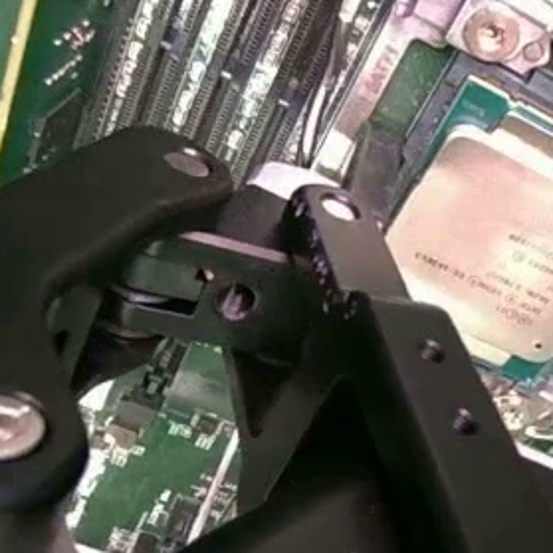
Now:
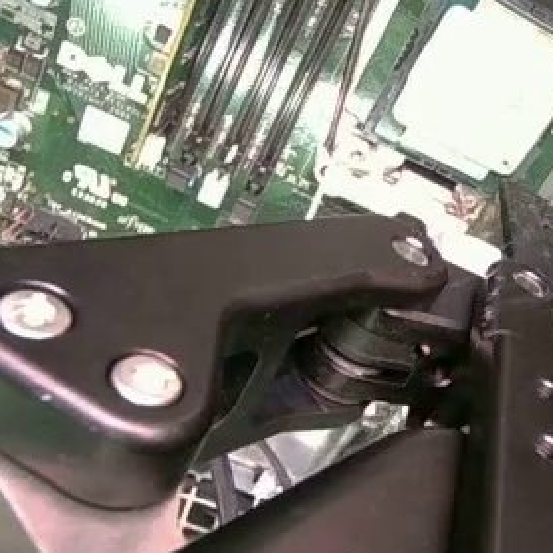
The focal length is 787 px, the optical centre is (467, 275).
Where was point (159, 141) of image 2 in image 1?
hidden
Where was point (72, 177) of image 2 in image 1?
out of view
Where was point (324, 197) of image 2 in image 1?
hidden
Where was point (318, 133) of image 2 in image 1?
hidden
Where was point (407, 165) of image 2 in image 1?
hidden
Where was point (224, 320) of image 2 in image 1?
on the gripper
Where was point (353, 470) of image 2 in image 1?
on the gripper
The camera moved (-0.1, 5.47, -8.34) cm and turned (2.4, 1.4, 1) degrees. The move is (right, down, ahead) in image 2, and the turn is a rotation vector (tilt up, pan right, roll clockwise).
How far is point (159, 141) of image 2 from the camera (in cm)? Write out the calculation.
Match in image 1: hidden, so can't triangulate
Estimated depth ~ 22.4 cm
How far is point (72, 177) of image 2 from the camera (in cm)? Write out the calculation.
Match in image 1: out of view, so can't triangulate
Estimated depth ~ 24.8 cm
